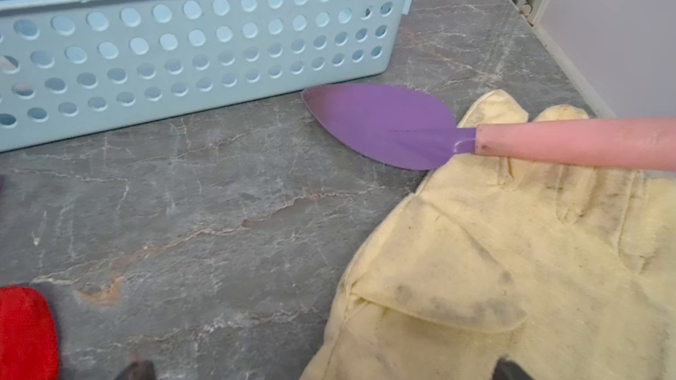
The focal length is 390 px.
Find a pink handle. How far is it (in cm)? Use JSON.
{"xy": [654, 145], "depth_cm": 18.8}
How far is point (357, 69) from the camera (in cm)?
27.6
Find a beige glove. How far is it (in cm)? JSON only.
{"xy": [534, 263], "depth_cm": 18.4}
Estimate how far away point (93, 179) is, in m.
0.215
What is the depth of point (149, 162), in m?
0.226
